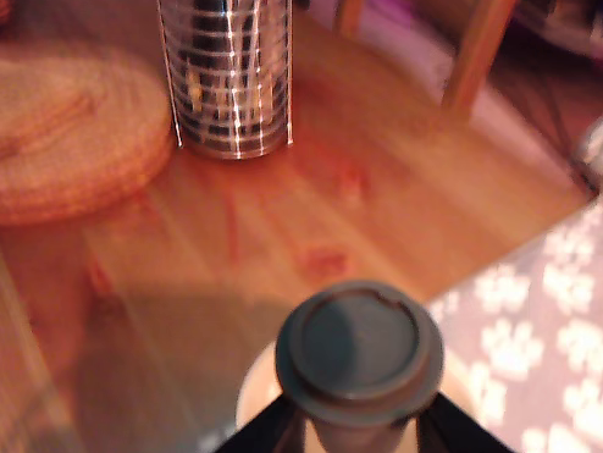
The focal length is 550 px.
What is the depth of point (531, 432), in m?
0.27
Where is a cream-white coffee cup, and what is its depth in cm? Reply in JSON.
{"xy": [255, 393], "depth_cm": 19.0}
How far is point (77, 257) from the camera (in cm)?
33.6
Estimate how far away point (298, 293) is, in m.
0.33
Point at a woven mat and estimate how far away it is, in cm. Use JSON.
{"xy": [53, 131], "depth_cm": 36.4}
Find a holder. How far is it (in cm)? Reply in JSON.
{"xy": [225, 65], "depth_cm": 36.7}
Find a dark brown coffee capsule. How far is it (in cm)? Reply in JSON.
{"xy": [359, 343], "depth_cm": 11.2}
